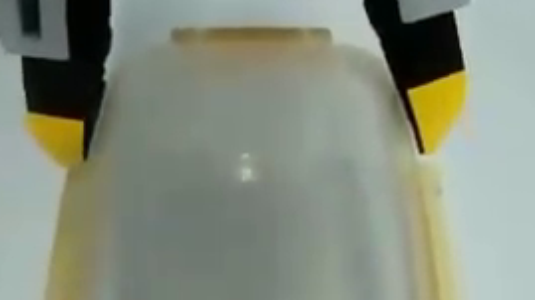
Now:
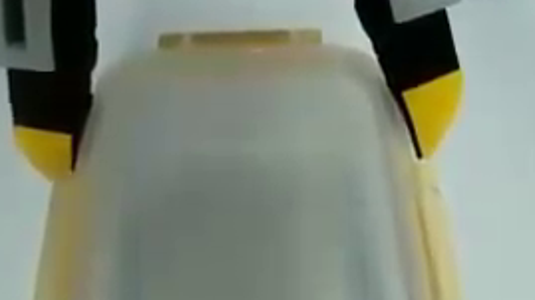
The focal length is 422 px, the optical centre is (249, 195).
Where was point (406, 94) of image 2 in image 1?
on the gripper
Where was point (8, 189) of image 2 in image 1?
hidden
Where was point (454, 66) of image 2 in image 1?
on the gripper
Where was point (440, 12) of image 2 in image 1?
on the gripper
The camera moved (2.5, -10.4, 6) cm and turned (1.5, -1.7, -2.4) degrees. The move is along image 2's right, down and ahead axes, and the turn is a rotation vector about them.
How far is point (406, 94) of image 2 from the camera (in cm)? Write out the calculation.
In image 1: it moves with the camera, so can't triangulate
Depth by eye ≈ 11.7 cm
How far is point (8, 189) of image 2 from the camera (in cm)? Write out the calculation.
In image 1: hidden, so can't triangulate
Depth by eye ≈ 20.7 cm
